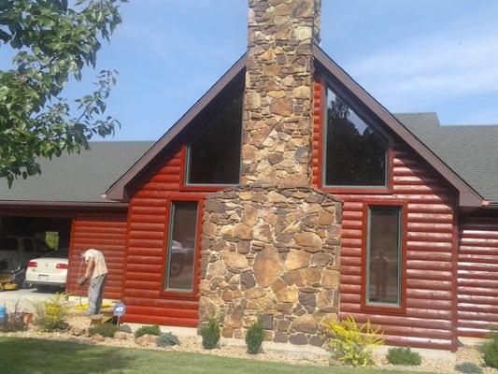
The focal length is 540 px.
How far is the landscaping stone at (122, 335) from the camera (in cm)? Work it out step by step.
Opposite edges: (113, 334), (129, 336)
Physical size ~ 31.3 cm
Size in pixels = sqrt((129 - 113)**2 + (336 - 334)**2) = 16 px
Depth = focal length * physical size / size in pixels = 540 * 31.3 / 16 = 1056.4 cm
